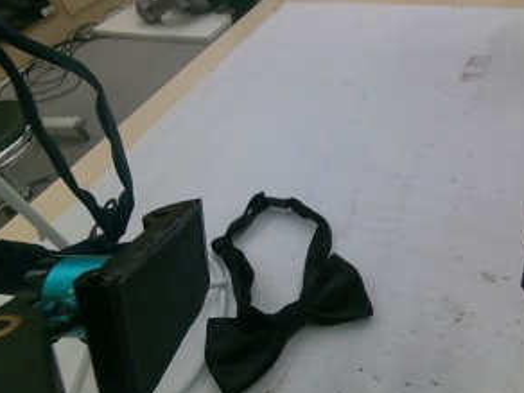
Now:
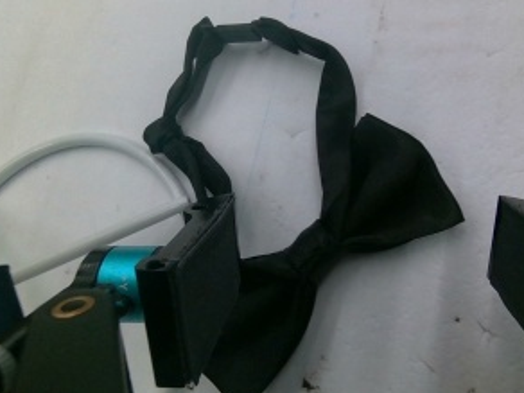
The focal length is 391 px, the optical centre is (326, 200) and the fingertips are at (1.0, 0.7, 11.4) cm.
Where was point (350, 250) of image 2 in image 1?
[310, 319]
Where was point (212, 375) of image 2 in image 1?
[215, 374]
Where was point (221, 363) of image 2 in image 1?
[223, 368]
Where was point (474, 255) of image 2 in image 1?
[377, 336]
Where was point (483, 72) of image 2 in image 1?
[399, 245]
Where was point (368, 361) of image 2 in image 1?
[307, 387]
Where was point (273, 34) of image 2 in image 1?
[295, 207]
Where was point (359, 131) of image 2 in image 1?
[328, 261]
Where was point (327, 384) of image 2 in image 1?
out of view
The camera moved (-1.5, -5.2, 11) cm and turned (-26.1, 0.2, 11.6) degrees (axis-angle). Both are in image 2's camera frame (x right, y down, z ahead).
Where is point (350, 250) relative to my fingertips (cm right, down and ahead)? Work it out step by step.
Same point in image 1: (310, 319)
Lens distortion: small
Without the rotation = (310, 319) rotated by (26.1, -0.2, -11.6) degrees = (315, 139)
Shift in y = 139 - 250 = -111 px
Pixels from centre = 139 - 200 = -61 px
Depth = (focal length × move down - pixels from centre × move ahead) / shift = (391 × (-5.2) - (-61) × 11) / (-111) = (-2033.2 - (-671)) / (-111) = -1362.2 / (-111) = 12.3 cm
Right of the camera = (x - centre x) × depth / focal length = (350 - 326) × 12.3 / 391 = 0.8 cm
Down from the camera = (y - centre y) × depth / focal length = (250 - 200) × 12.3 / 391 = 1.6 cm
Offset = (right, down, depth) - fingertips = (0.8, 1.6, 12.3) - (1.0, 0.7, 11.4) = (-0.2, 0.9, 0.9) cm
Between the fingers? maybe
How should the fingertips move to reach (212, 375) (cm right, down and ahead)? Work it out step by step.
Same point in image 1: (215, 374)
Lens distortion: small
Without the rotation = (215, 374) rotated by (26.1, -0.2, -11.6) degrees = (241, 203)
Shift in y = 203 - 375 = -172 px
Pixels from centre = 203 - 200 = 3 px
Depth = (focal length × move down - pixels from centre × move ahead) / shift = (391 × (-5.2) - 3 × 11) / (-172) = (-2033.2 - 33) / (-172) = -2066.2 / (-172) = 12.0 cm
Right of the camera = (x - centre x) × depth / focal length = (212 - 326) × 12.0 / 391 = -3.5 cm
Down from the camera = (y - centre y) × depth / focal length = (375 - 200) × 12.0 / 391 = 5.4 cm
Offset = (right, down, depth) - fingertips = (-3.5, 5.4, 12.0) - (1.0, 0.7, 11.4) = (-4.5, 4.7, 0.6) cm
Between the fingers? no
